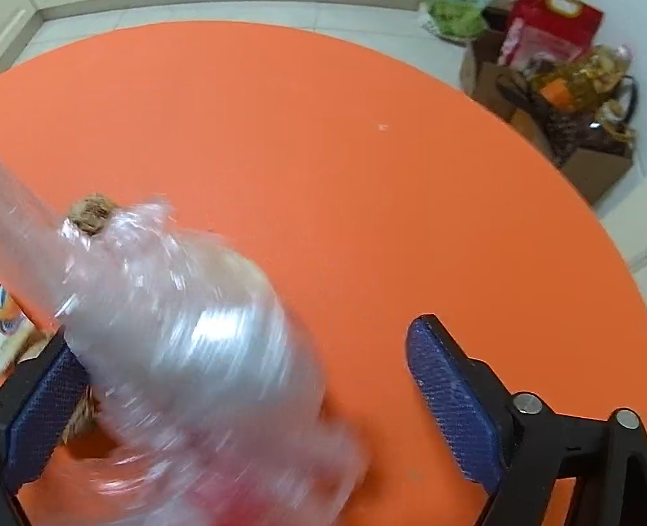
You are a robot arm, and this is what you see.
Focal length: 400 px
Give the depth of the spot at (404, 388) relative to the camera.
1. 12.3 cm 2. 43.9 cm 3. 23.2 cm 4. 6.5 cm
1
Farther one, the spot at (565, 349) or the spot at (332, 23)?
1. the spot at (565, 349) 2. the spot at (332, 23)
2
Depth to the spot at (175, 69), please.
1. 9.7 cm 2. 16.9 cm
2
Between the spot at (434, 42) and the spot at (266, 104), what's closest to the camera?
1. the spot at (434, 42) 2. the spot at (266, 104)
2
I'd like the distance from the camera to the spot at (590, 278).
1. 13.7 cm 2. 9.8 cm
1
I want to know how far the spot at (332, 23) is from the spot at (434, 42).
1. 68.4 cm 2. 34.3 cm
2
How far is the spot at (565, 349) from the spot at (590, 278)?
1. 1.6 cm 2. 3.2 cm 3. 6.4 cm
2
